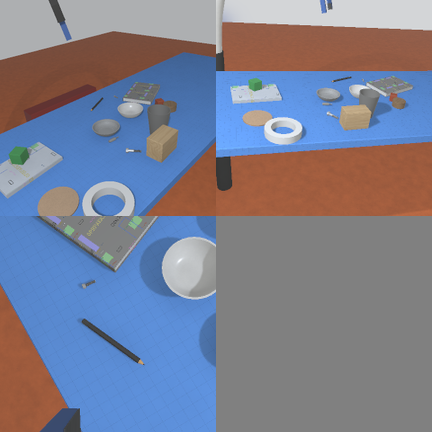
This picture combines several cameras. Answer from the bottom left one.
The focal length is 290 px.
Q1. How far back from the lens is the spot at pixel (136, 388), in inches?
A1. 17.1 inches

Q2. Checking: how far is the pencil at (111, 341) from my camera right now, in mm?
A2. 445 millimeters

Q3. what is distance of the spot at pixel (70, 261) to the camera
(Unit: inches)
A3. 19.2 inches

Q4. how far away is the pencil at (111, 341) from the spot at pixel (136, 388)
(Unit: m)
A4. 0.080 meters

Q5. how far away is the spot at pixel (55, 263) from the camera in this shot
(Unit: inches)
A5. 19.3 inches

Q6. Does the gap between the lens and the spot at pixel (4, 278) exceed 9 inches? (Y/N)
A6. Y

